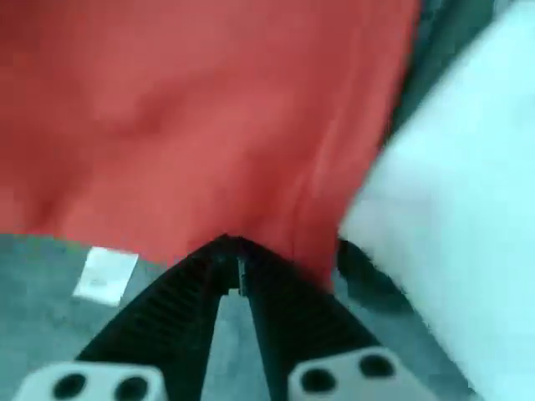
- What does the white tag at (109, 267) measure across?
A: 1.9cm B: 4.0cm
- A
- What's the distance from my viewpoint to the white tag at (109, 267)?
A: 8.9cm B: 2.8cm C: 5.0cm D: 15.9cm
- D
